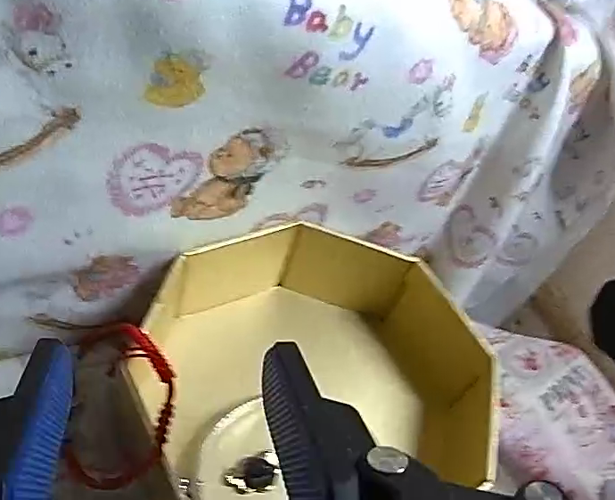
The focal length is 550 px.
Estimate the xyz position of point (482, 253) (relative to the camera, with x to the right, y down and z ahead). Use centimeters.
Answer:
(9.2, 0.3, 27.7)

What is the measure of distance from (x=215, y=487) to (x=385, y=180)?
0.416ft

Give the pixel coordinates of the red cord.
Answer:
[155, 403]

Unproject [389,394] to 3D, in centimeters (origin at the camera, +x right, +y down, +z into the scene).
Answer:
(3.5, 5.7, 21.4)

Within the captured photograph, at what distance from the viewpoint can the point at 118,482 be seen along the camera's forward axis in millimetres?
159

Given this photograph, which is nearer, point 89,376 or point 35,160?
point 35,160

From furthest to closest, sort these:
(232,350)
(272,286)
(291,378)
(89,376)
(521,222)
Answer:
(521,222)
(272,286)
(232,350)
(89,376)
(291,378)

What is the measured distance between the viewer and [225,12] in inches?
4.41

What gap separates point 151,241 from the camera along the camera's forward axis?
16.7 cm

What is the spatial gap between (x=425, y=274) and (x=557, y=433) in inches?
5.57

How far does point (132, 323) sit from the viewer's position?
19.5 cm

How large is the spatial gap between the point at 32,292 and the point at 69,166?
50mm

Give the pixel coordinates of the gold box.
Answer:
[432,330]

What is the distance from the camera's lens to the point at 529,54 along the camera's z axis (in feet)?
0.679

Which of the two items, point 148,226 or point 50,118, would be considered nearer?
point 50,118

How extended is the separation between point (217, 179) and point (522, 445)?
0.202m

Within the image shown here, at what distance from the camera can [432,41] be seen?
0.157m

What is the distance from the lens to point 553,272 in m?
0.353

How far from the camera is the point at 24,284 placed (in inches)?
5.79
